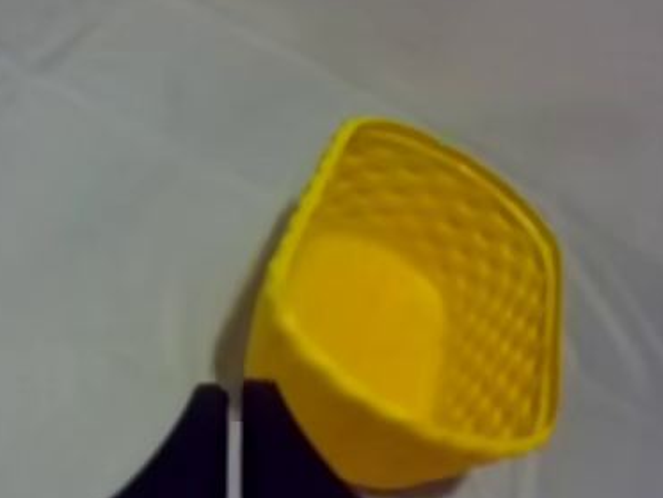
Prompt: What's the spatial distance between point (495, 96) and point (640, 219)? I need it in mm.
Response: 210 mm

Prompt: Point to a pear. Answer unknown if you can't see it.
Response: unknown

Prompt: Give a pixel on the basket, and its distance along the optical axis in mm. Answer unknown if you can't see it.
Response: (411, 321), 496 mm

